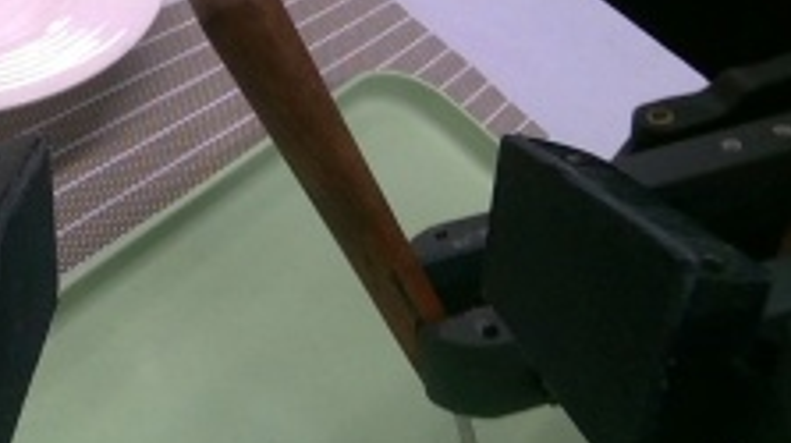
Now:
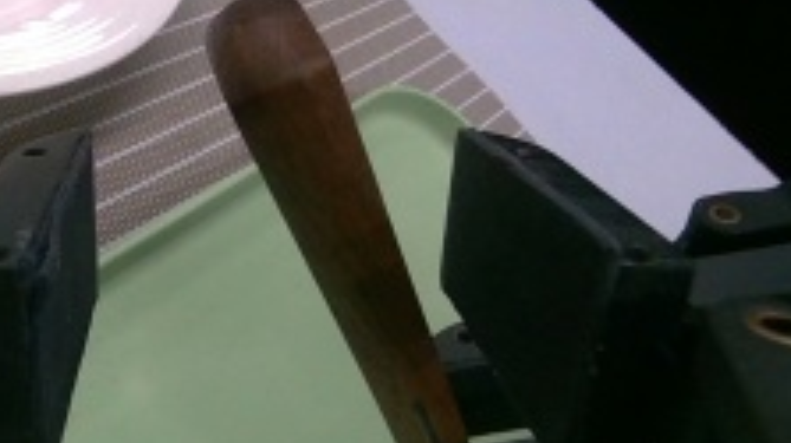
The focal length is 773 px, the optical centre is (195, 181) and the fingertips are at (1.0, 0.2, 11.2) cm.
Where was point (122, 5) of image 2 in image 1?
[105, 17]
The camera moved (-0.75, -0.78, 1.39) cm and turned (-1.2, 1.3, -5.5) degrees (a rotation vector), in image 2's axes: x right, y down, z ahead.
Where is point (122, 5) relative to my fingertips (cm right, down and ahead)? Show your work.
In image 1: (105, 17)
Lens distortion: small
Without the rotation = (105, 17) rotated by (1.2, -1.3, 5.5) degrees = (104, -9)
Parallax in x = 104 - 122 = -18 px
Pixels from centre = 104 - 195 = -91 px
Depth = (focal length × move right - pixels from centre × move ahead) / parallax = (773 × (-0.75) - (-91) × 1.39) / (-18) = (-579.75 - (-126.49)) / (-18) = -453.26 / (-18) = 25.2 cm
Right of the camera = (x - centre x) × depth / focal length = (122 - 195) × 25.2 / 773 = -2.4 cm
Down from the camera = (y - centre y) × depth / focal length = (5 - 181) × 25.2 / 773 = -5.7 cm
From the fingertips = (right, down, depth) - fingertips = (-2.4, -5.7, 25.2) - (1.0, 0.2, 11.2) = (-3.4, -5.9, 14.0) cm
Would the fingertips close on that exact spot? no
